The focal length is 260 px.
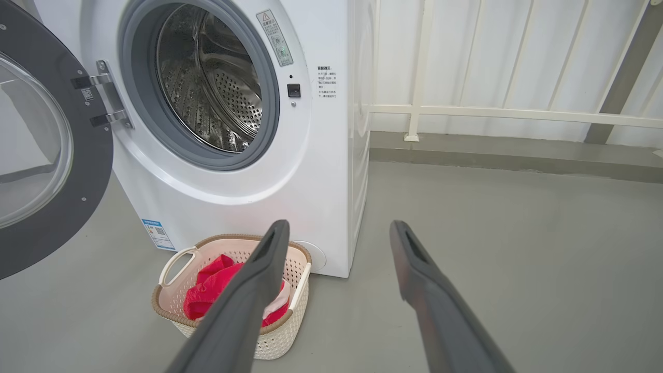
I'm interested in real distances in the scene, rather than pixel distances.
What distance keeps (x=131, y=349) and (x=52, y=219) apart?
1.062 feet

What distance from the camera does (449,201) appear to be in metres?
1.00

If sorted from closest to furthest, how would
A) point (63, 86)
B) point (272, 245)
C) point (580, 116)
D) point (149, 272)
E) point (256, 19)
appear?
point (272, 245), point (256, 19), point (63, 86), point (149, 272), point (580, 116)

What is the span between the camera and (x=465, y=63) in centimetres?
115.1

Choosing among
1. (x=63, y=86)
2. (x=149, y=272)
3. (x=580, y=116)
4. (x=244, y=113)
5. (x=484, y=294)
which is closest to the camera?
(x=63, y=86)

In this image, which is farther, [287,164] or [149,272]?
[149,272]

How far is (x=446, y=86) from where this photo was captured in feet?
4.01

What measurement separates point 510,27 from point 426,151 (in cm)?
61.0

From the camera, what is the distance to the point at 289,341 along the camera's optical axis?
513 mm

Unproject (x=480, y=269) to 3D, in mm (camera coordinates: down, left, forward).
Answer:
(169, -423, 711)

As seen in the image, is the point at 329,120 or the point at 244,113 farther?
the point at 244,113

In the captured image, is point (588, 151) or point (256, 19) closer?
point (256, 19)

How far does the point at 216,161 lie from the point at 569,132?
1683mm

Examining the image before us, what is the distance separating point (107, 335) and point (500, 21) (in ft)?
5.67

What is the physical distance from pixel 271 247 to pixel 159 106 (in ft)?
2.17

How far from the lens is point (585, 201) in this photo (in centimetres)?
95.0

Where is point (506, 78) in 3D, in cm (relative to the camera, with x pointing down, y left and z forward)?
(-60.3, -80.8, 113.6)

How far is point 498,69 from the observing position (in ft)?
3.69

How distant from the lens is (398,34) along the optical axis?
1.16 meters

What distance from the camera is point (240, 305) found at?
0.07 metres

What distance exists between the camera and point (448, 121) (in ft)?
4.51

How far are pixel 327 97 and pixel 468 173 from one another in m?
1.00

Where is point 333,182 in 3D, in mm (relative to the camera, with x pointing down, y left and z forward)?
(-53, -5, 511)
